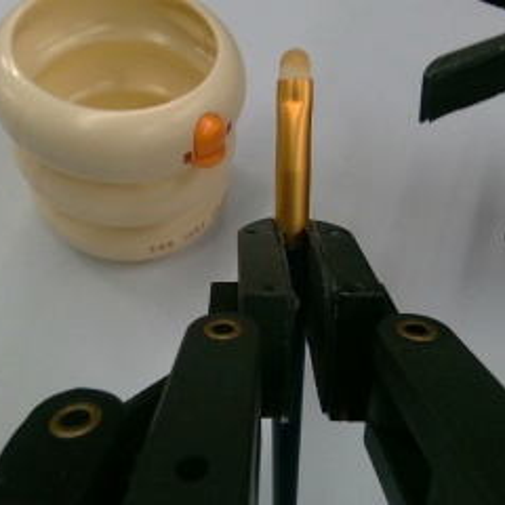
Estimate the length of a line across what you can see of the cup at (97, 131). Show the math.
Physical size: about 8.3 cm
Edges: (7, 131), (234, 131)
Apparent size = 234 - 7 = 227 px
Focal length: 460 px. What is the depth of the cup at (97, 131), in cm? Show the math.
Distance from the camera = focal length * physical size / apparent size = 460 * 8.3 / 227 = 16.8 cm
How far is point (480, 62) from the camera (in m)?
0.165
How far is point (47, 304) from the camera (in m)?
0.221
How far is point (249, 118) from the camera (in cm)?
29.7
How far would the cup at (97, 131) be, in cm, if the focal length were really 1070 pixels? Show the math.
Distance from the camera = focal length * physical size / apparent size = 1070 * 8.3 / 227 = 39.1 cm
